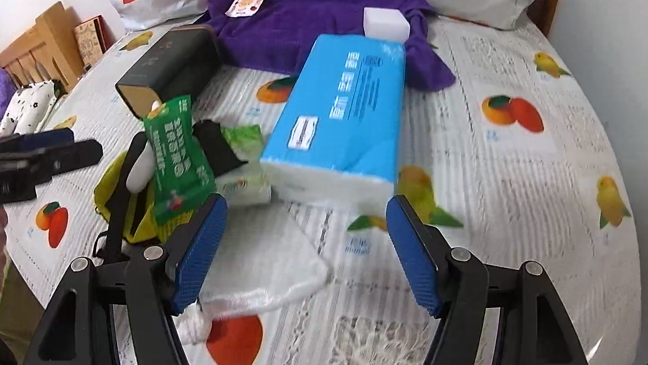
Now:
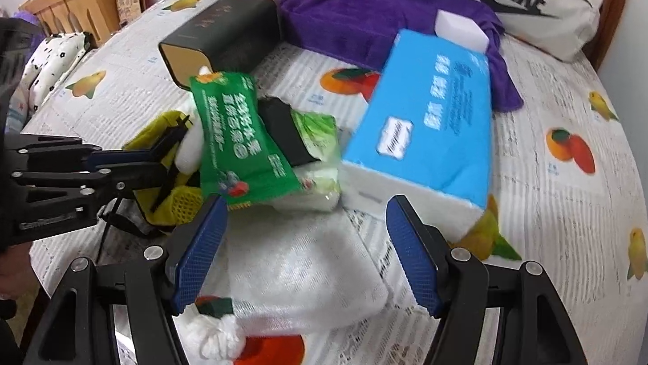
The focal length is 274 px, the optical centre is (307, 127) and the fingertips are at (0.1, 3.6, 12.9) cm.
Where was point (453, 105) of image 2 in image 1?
[359, 95]
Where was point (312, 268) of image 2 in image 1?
[258, 254]
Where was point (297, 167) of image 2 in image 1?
[228, 172]
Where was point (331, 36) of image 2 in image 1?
[262, 53]
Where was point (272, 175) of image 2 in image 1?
[200, 185]
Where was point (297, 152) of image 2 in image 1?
[226, 160]
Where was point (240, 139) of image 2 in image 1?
[179, 159]
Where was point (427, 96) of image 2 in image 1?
[335, 91]
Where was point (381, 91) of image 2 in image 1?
[294, 96]
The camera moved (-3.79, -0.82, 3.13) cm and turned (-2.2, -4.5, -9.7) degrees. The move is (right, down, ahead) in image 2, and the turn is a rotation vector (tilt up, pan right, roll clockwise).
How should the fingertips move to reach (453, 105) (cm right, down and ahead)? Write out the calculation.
In image 1: (359, 95)
Lens distortion: too large to triangulate
Estimated depth ≈ 15.8 cm
Right of the camera ≈ 9.4 cm
Down from the camera ≈ -1.4 cm
Offset = (right, down, depth) - fingertips = (9.4, -1.4, 15.8) - (0.1, 3.6, 12.9) = (9.3, -5.0, 2.9) cm
Between the fingers? no
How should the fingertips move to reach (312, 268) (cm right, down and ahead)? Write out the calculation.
In image 1: (258, 254)
Lens distortion: too large to triangulate
Estimated depth ≈ 15.5 cm
Right of the camera ≈ 0.3 cm
Down from the camera ≈ 8.8 cm
Offset = (right, down, depth) - fingertips = (0.3, 8.8, 15.5) - (0.1, 3.6, 12.9) = (0.2, 5.2, 2.6) cm
Between the fingers? no
